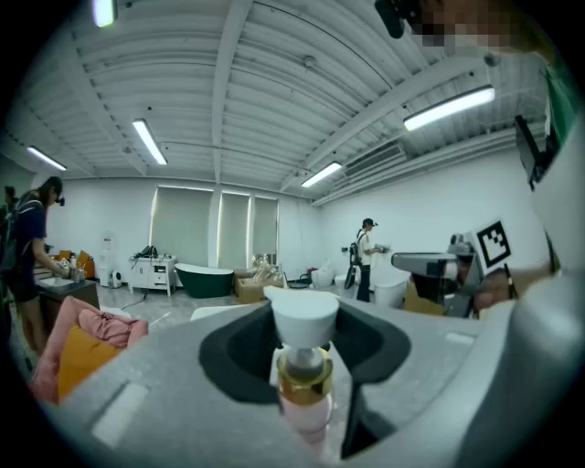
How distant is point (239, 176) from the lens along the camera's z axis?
367.9cm

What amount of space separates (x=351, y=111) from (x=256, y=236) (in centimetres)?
384.0

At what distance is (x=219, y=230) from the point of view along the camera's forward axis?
3.606 m

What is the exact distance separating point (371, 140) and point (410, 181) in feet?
4.311

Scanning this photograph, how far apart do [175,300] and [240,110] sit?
11.981ft

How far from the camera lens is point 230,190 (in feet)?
12.494

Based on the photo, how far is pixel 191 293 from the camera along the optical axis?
2.329 metres

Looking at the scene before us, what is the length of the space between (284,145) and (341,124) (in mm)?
1205

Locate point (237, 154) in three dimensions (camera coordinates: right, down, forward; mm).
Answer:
(-1353, -1740, 2728)

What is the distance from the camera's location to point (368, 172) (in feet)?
9.974

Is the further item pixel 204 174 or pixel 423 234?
pixel 204 174

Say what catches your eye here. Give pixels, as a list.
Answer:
- bottle (304, 366)

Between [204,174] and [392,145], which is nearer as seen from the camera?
[392,145]

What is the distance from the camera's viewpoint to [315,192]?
4722 mm

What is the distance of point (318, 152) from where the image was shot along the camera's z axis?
102.86 inches

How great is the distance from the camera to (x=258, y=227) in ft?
13.739

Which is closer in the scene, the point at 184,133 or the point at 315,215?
the point at 184,133

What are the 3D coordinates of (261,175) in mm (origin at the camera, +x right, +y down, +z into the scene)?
(-1008, -1599, 3695)
